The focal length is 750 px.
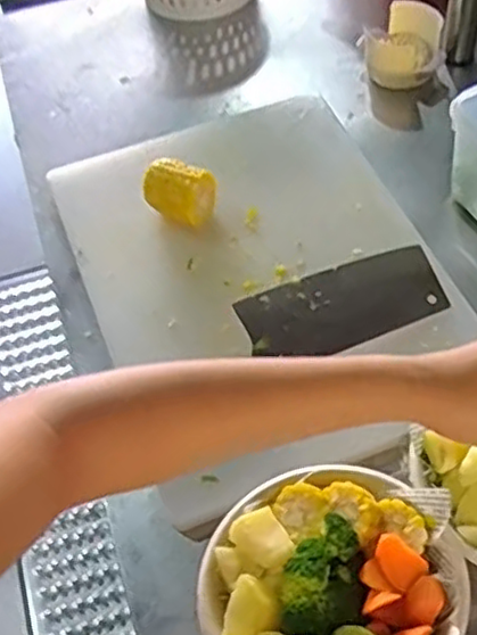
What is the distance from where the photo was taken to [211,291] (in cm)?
69.7

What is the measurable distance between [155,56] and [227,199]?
0.285m

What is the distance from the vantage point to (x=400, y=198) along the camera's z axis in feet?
2.539

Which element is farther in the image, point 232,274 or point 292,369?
point 232,274

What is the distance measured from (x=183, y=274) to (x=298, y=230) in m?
0.120

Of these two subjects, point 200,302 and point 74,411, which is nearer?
point 74,411

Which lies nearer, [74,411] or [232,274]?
[74,411]

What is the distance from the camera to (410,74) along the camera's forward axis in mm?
859

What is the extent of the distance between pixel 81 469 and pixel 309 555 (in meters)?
0.224

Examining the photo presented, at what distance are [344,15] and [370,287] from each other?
48.1 cm

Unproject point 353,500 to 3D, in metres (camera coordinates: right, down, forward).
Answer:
(0.082, 0.130, 0.518)

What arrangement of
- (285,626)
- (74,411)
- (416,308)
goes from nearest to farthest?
(74,411), (285,626), (416,308)

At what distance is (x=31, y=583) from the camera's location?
1323 mm

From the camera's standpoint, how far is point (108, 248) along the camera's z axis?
2.417 ft

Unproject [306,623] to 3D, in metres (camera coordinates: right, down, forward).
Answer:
(0.045, 0.204, 0.478)

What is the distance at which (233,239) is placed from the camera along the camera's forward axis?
728 millimetres

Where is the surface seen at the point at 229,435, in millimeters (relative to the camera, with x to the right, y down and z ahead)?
(-5, 60, 381)

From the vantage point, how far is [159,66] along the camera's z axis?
0.929 meters

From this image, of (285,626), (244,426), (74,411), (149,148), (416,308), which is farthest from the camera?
(149,148)

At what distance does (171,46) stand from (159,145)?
20.1 centimetres

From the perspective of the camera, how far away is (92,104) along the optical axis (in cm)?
89.7

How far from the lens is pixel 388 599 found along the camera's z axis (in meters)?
0.473
